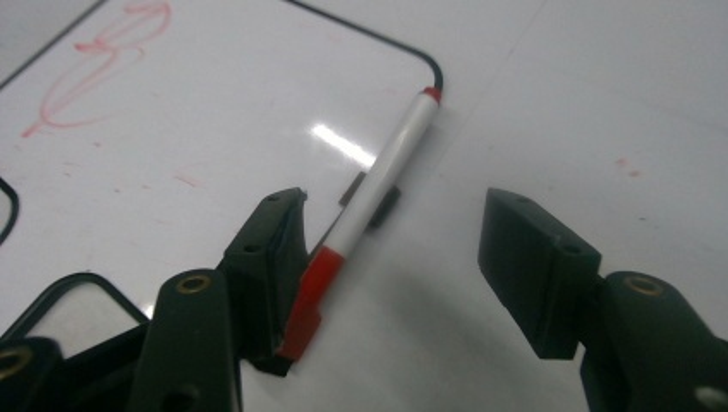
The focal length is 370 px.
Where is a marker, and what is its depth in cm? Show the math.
Pixel: (349, 227)
Endpoints: (280, 356), (427, 88)
Span in the image = √((427 − 280)² + (356 − 88)²) = 306 px
Actual span ≈ 12.1 cm
Depth = focal length × actual span / span in the image = 370 × 12.1 / 306 = 14.6 cm
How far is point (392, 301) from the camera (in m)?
0.134
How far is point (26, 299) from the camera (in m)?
0.148
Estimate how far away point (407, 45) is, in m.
0.179
